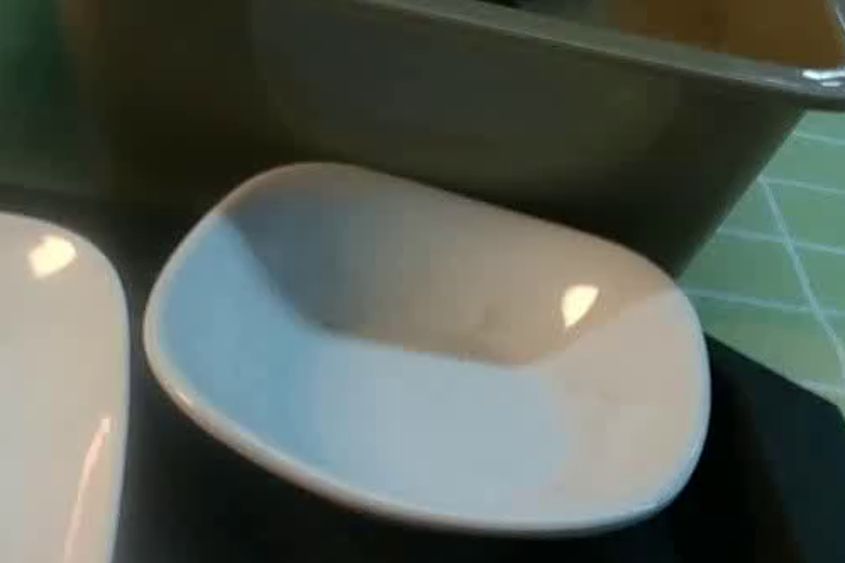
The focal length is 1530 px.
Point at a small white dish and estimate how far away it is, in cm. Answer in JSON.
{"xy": [422, 346], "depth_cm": 39.0}
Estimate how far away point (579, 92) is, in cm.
37.1
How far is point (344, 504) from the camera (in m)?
0.304
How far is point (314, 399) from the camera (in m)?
0.365
